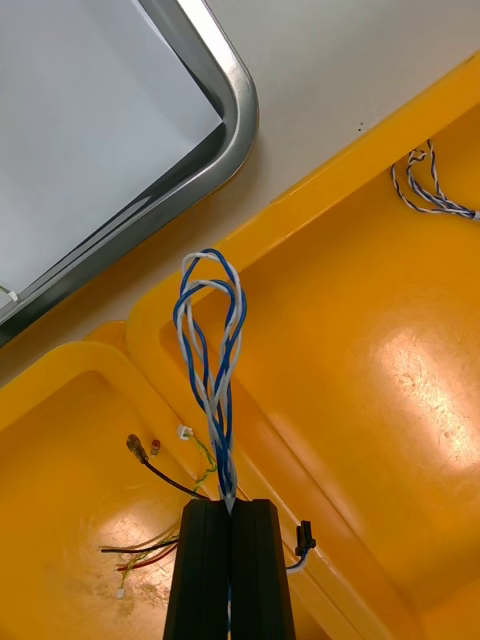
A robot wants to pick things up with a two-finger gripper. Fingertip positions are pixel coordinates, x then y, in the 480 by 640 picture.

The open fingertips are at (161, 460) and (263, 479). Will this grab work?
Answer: No

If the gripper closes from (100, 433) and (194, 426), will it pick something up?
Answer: Yes

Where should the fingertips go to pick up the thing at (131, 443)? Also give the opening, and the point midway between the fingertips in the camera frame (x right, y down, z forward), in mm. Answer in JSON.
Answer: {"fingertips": [[95, 426], [200, 442]], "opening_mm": 62, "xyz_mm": [-48, 67, 230]}

